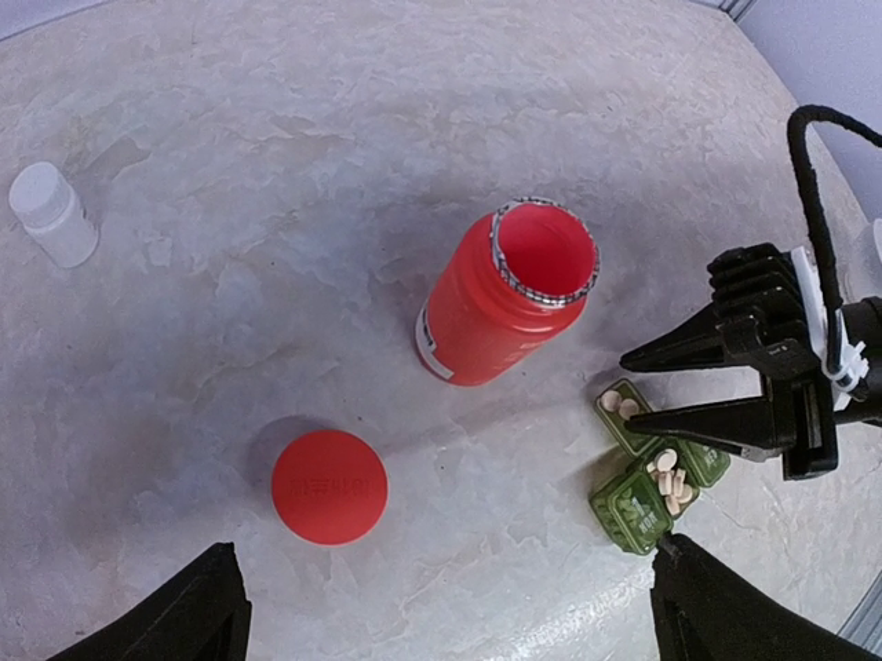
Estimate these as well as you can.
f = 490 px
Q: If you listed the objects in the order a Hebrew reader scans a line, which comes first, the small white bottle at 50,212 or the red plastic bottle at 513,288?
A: the red plastic bottle
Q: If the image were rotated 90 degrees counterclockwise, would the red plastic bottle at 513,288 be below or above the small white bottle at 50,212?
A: above
